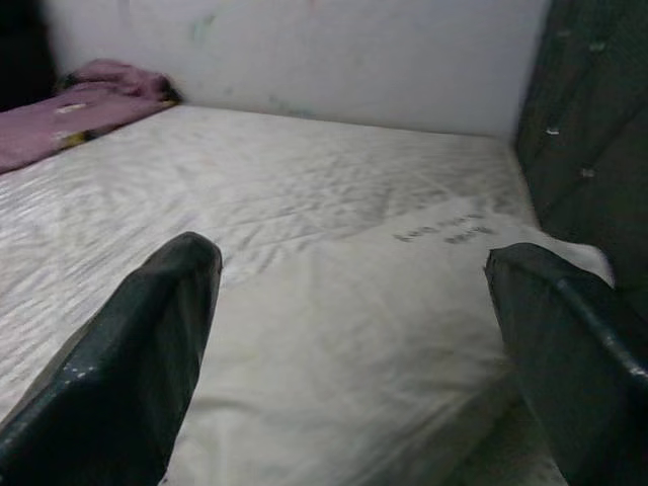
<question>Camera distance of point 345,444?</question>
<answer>Approximately 312 millimetres.</answer>
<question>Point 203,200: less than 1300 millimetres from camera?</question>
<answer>Yes.</answer>
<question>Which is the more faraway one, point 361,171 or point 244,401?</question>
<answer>Point 361,171.</answer>
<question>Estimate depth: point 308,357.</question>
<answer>Approximately 371 millimetres.</answer>
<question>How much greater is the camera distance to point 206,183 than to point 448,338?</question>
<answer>Approximately 619 millimetres.</answer>
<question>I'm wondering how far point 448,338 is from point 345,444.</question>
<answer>Approximately 147 millimetres.</answer>
